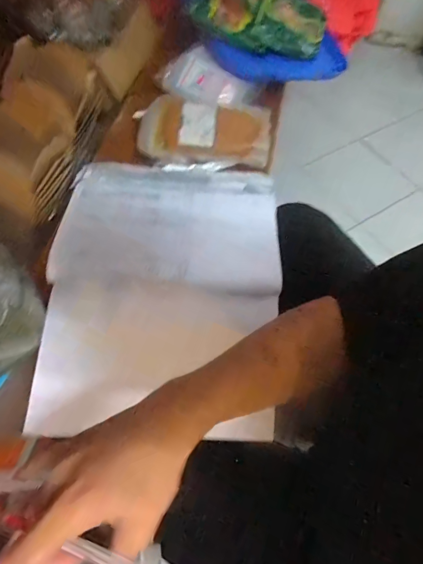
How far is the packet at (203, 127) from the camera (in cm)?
59.5
